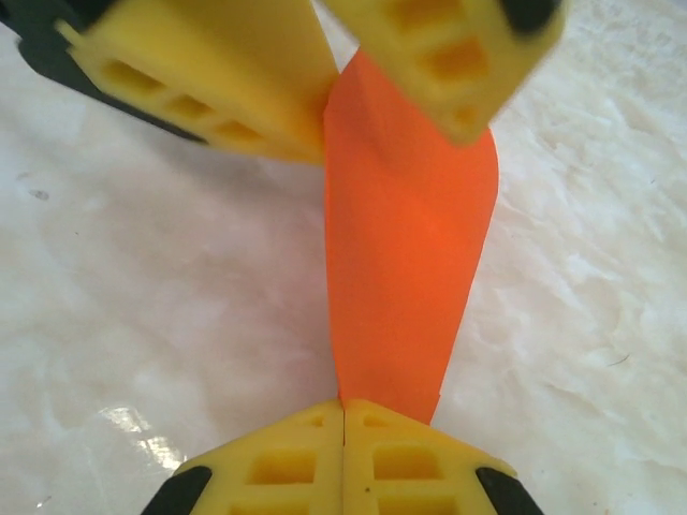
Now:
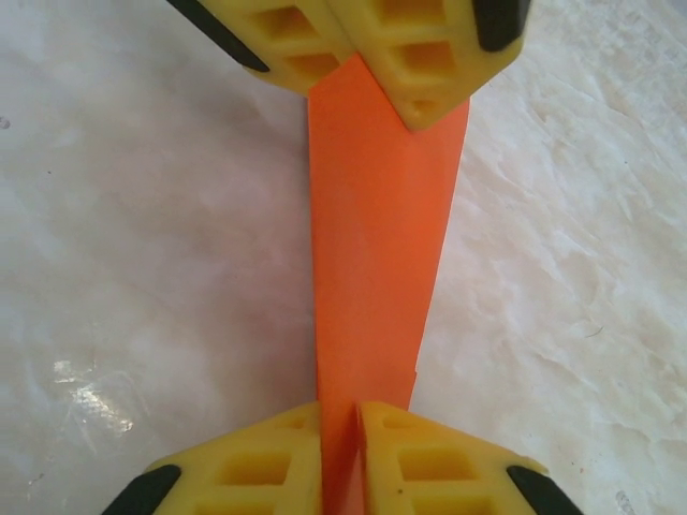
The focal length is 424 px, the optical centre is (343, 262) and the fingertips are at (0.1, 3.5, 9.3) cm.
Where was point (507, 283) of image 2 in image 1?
[514, 312]
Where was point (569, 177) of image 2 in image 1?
[585, 202]
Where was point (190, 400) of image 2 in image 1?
[186, 429]
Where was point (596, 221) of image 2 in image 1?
[618, 244]
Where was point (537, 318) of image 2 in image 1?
[549, 346]
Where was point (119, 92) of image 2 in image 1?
[139, 164]
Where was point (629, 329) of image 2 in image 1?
[662, 357]
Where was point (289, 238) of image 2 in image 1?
[286, 278]
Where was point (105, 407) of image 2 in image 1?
[109, 436]
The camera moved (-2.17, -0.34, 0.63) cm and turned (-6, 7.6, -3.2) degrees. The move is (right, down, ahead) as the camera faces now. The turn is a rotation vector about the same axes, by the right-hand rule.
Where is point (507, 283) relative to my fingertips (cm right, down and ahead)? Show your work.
Match in image 1: (514, 312)
Lens distortion: small
Without the rotation = (514, 312) rotated by (6, -7.6, 3.2) degrees = (449, 274)
Parallax in x = 449 - 507 = -58 px
Pixels from centre = 449 - 343 = 106 px
Depth = (focal length * move right - pixels from centre * move ahead) / parallax = (424 * (-2.17) - 106 * 0.63) / (-58) = (-920.08 - 66.78) / (-58) = -986.86 / (-58) = 17.0 cm
Right of the camera = (x - centre x) * depth / focal length = (507 - 343) * 17.0 / 424 = 6.6 cm
Down from the camera = (y - centre y) * depth / focal length = (283 - 262) * 17.0 / 424 = 0.8 cm
From the fingertips = (right, down, depth) - fingertips = (6.6, 0.8, 17.0) - (0.1, 3.5, 9.3) = (6.5, -2.7, 7.7) cm
Between the fingers? no
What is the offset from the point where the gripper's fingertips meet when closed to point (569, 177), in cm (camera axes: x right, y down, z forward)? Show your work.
Match in image 1: (585, 202)
Lens distortion: small
Without the rotation = (585, 202) rotated by (6, -7.6, 3.2) degrees = (523, 173)
Parallax in x = 523 - 569 = -46 px
Pixels from centre = 523 - 343 = 180 px
Depth = (focal length * move right - pixels from centre * move ahead) / parallax = (424 * (-2.17) - 180 * 0.63) / (-46) = (-920.08 - 113.4) / (-46) = -1033.48 / (-46) = 22.5 cm
Right of the camera ~ 12.2 cm
Down from the camera ~ -4.5 cm
From the fingertips = (right, down, depth) - fingertips = (12.2, -4.5, 22.5) - (0.1, 3.5, 9.3) = (12.1, -8.0, 13.2) cm
Between the fingers? no
